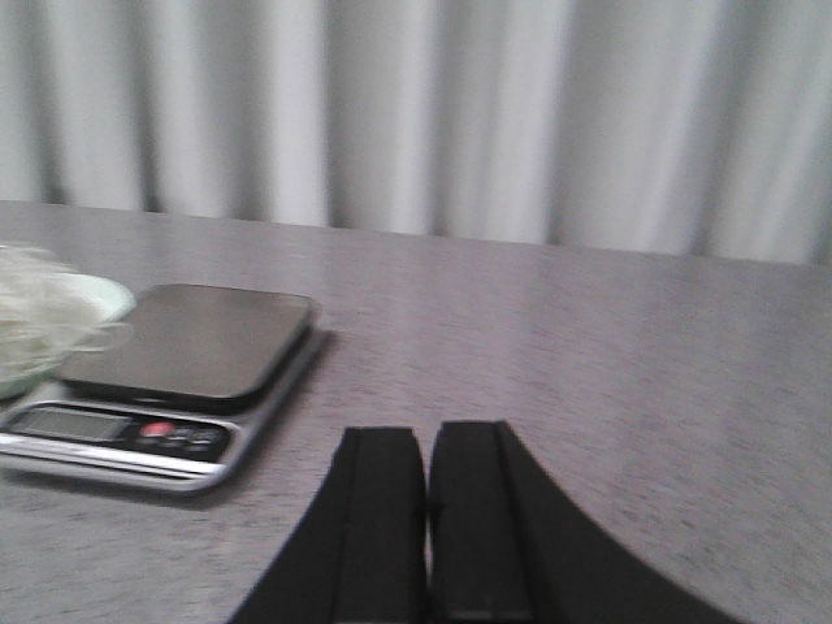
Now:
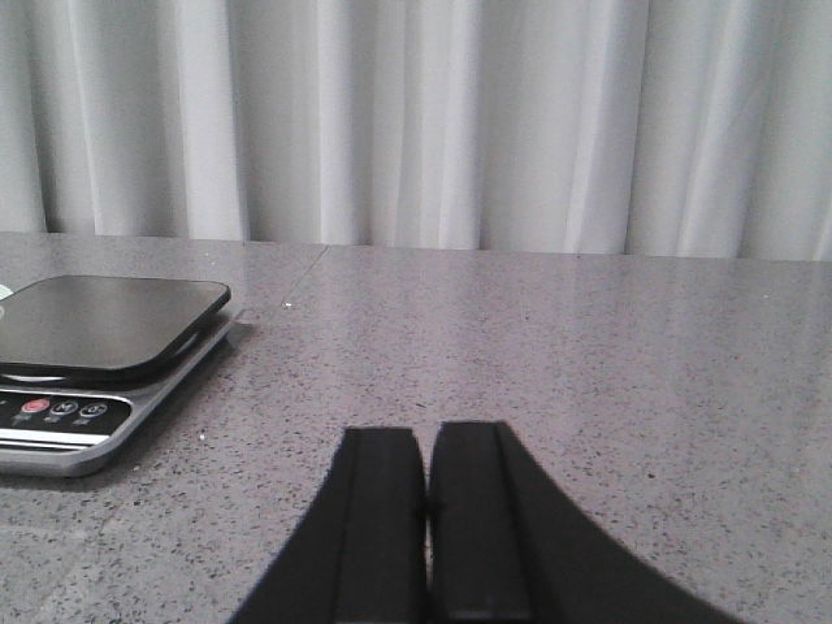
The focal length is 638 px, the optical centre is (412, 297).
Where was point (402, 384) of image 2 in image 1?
[466, 407]
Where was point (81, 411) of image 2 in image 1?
[195, 436]
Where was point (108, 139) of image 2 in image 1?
[203, 127]
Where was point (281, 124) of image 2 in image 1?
[362, 113]
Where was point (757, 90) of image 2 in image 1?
out of view
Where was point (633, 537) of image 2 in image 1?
hidden
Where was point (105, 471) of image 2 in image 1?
[215, 489]
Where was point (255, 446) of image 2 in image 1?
hidden
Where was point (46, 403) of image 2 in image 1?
[165, 427]
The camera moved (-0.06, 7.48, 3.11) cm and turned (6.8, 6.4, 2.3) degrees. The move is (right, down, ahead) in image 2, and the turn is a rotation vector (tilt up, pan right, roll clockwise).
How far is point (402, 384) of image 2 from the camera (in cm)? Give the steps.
In image 1: (466, 407)
Lens distortion: small
Without the rotation = (466, 407) rotated by (-6.8, -6.4, -2.3) degrees = (401, 486)
Parallax in y = 486 − 384 = 102 px
Pixels from centre = 486 − 297 = 189 px
Depth = (focal length × move down − pixels from centre × move ahead) / parallax = (638 × 7.48 − 189 × 3.11) / 102 = (4772.24 − 587.79) / 102 = 4184.45 / 102 = 41.0 cm
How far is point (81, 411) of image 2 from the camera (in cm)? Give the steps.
In image 1: (195, 436)
Lens distortion: small
Without the rotation = (195, 436) rotated by (-6.8, -6.4, -2.3) degrees = (110, 537)
Parallax in y = 537 − 411 = 126 px
Pixels from centre = 537 − 297 = 240 px
Depth = (focal length × move down − pixels from centre × move ahead) / parallax = (638 × 7.48 − 240 × 3.11) / 126 = (4772.24 − 746.4) / 126 = 4025.84 / 126 = 32.0 cm
